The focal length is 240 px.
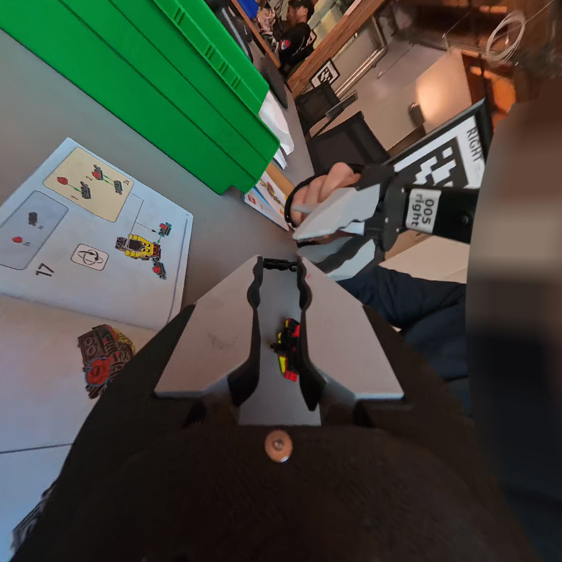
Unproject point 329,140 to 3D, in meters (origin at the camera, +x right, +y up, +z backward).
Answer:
(0.273, 0.784, -1.319)

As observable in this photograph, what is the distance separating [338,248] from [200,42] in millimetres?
360

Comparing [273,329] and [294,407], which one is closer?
[294,407]

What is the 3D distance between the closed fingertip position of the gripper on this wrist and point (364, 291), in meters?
0.366

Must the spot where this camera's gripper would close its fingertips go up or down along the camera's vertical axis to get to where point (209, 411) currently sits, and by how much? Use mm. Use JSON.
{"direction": "down", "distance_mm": 48}

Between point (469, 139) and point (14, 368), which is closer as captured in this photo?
point (14, 368)

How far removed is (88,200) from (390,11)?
23.923 ft

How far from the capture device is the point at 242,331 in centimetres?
8.2

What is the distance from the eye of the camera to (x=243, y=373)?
0.229 feet

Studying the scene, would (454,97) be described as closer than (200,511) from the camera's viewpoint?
No

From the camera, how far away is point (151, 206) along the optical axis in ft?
0.680

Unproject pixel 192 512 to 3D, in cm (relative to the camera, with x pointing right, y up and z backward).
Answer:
(-1.5, -4.1, -4.1)

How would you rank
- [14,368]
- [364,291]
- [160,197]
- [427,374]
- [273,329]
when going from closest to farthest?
[427,374], [14,368], [160,197], [273,329], [364,291]

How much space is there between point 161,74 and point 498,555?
0.307 m

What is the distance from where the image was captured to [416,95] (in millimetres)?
4432

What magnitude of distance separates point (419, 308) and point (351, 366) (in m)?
0.454

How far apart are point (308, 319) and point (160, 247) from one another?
156mm

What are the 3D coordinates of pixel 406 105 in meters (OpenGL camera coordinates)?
(2.451, 3.415, -4.596)

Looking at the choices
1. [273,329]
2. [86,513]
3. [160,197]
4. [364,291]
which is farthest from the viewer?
[364,291]

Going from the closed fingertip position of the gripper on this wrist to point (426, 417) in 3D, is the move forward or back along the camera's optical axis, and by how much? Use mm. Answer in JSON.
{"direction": "back", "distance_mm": 94}

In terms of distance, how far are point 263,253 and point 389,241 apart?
0.509 ft

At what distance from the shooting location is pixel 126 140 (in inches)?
8.85

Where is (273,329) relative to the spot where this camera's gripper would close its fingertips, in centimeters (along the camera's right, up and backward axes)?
(-0.8, -6.8, -10.5)

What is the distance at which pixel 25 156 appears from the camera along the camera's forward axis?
150 mm

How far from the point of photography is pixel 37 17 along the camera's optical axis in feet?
0.573

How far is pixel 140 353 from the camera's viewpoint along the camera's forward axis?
74mm

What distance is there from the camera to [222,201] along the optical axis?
30.5 centimetres
